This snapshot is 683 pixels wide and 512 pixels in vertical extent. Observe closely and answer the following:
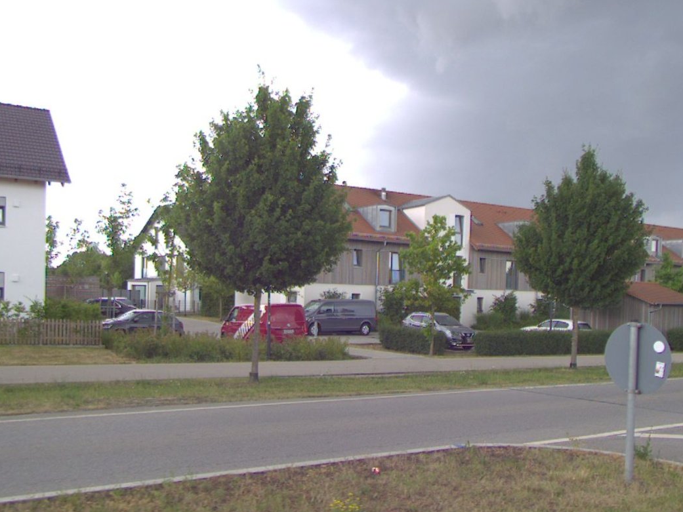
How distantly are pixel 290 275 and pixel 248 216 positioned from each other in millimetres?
1893

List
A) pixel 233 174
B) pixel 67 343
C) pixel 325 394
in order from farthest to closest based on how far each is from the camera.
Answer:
1. pixel 67 343
2. pixel 233 174
3. pixel 325 394

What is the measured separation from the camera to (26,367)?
1512 cm

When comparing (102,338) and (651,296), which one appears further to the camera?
(651,296)

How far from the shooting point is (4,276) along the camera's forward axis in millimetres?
24886

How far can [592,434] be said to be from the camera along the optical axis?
795cm

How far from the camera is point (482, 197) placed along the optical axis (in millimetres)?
57567

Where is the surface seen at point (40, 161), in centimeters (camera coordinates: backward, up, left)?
(-2584, 372, 1232)

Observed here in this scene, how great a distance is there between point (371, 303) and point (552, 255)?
17.2 metres

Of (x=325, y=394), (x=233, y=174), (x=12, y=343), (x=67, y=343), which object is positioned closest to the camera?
(x=325, y=394)

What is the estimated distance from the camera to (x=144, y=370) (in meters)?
16.0

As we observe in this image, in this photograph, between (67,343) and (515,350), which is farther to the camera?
(515,350)

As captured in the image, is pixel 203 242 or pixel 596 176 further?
pixel 596 176

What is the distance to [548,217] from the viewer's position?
21.8m

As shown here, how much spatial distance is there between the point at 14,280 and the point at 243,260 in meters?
15.1

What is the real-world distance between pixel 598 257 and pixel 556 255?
1.27 metres

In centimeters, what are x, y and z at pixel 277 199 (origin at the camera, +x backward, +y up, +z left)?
(-1427, 118, 143)

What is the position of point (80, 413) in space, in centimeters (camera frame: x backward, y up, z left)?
(-788, -193, 334)

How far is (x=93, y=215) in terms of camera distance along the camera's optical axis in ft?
104

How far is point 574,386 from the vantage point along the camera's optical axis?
1261cm

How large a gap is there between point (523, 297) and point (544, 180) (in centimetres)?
3180

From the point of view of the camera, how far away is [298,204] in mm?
14119

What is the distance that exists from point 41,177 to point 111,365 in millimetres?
12777
